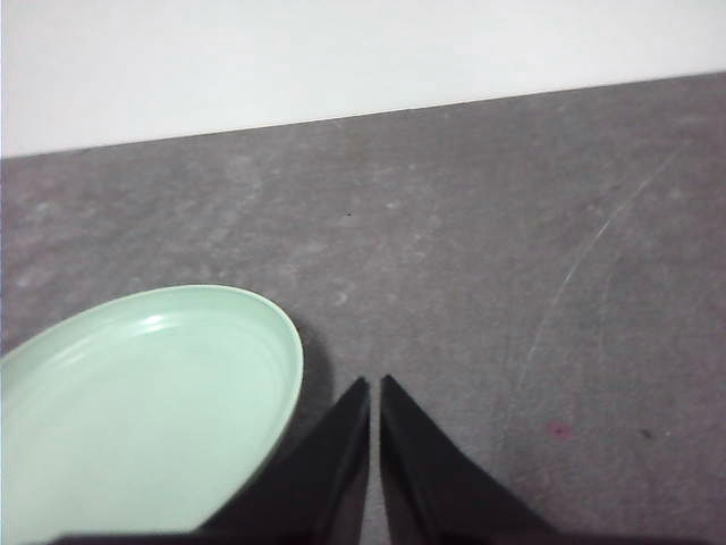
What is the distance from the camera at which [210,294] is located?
345 millimetres

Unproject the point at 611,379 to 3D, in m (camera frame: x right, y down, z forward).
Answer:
(0.126, 0.057, 0.269)

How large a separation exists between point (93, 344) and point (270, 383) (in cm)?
13.3

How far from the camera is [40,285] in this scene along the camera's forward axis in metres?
0.438

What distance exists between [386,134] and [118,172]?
34.1 cm

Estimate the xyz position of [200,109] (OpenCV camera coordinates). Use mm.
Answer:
(-238, -224, 713)

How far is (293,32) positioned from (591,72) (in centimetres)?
38.3

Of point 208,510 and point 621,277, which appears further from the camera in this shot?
point 621,277

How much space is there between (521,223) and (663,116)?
0.271 metres

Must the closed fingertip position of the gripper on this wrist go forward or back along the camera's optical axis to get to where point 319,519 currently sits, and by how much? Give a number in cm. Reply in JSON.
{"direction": "back", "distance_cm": 5.4}

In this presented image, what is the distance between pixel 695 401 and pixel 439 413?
12.4 cm

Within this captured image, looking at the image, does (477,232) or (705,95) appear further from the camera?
(705,95)

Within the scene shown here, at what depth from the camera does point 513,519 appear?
0.068 metres

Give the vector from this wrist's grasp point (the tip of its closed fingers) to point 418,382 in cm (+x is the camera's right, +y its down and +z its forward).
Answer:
(2.5, 3.3, 16.3)

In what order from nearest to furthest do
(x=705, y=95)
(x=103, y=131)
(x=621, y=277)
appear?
1. (x=621, y=277)
2. (x=705, y=95)
3. (x=103, y=131)

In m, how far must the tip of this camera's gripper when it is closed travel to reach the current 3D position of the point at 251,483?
0.127

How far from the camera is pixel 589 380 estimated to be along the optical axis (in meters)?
0.271

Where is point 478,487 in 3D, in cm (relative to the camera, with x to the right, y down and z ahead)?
(1.6, 3.2, 7.5)

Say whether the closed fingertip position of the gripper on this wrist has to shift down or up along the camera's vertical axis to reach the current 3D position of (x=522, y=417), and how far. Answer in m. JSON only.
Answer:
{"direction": "down", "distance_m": 0.044}

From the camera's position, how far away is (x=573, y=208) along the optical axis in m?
0.420

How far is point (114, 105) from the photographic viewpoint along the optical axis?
2.349 feet

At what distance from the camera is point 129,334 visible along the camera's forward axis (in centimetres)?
34.7

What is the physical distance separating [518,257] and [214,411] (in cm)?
23.1

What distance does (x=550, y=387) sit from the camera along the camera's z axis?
0.885 feet

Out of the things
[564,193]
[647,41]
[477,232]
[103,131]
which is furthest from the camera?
[103,131]

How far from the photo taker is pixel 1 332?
1.269 ft
